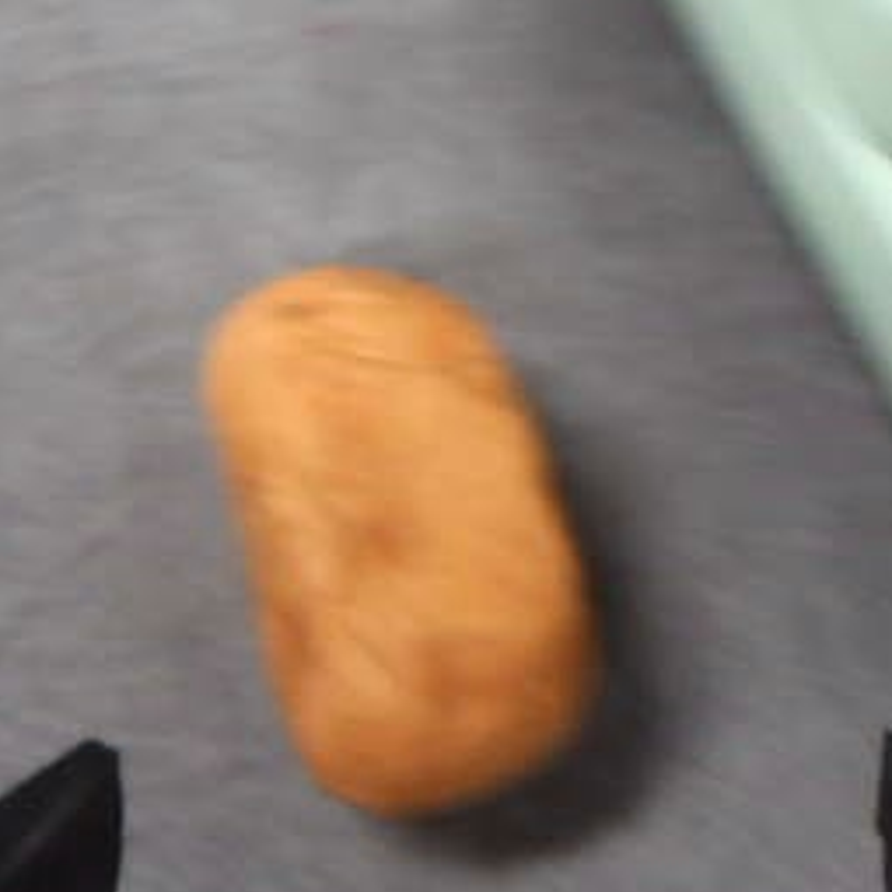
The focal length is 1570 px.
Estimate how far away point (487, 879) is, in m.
0.250
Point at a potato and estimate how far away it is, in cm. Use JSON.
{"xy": [404, 533], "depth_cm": 23.1}
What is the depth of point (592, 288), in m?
0.309
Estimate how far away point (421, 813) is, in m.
0.255
